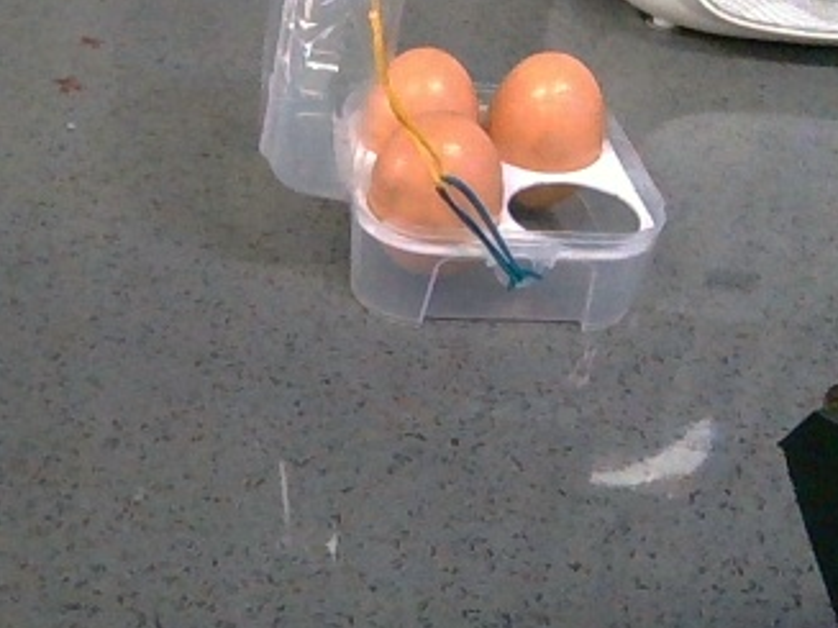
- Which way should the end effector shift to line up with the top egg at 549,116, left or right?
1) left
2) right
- 2
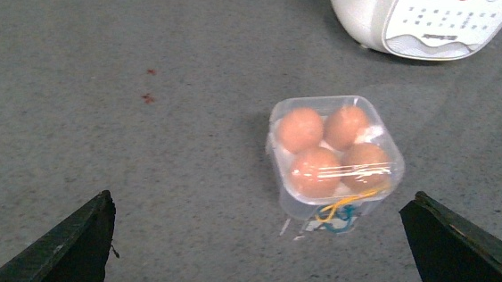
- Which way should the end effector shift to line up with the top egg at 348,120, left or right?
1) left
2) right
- 2
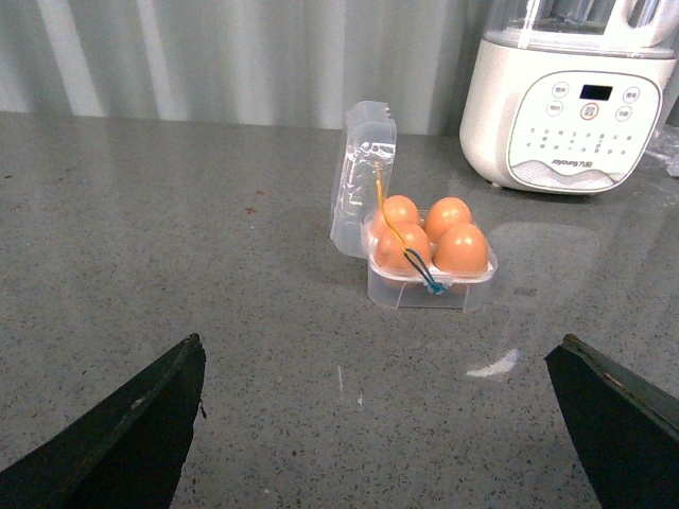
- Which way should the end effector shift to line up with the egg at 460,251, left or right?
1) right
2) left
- 1
